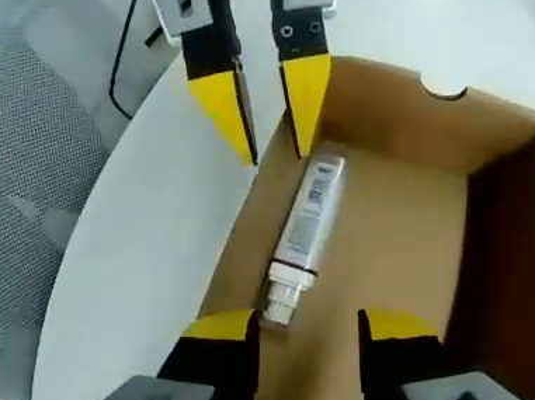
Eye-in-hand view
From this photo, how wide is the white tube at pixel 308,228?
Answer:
2.6 cm
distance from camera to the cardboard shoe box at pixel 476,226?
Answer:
19.4 cm
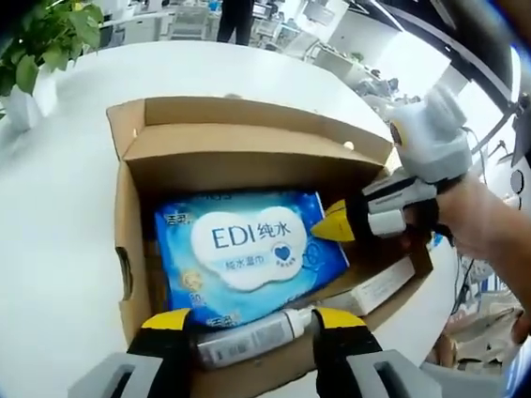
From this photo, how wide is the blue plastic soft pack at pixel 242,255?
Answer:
11.0 cm
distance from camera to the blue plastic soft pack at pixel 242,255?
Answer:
16.0 cm
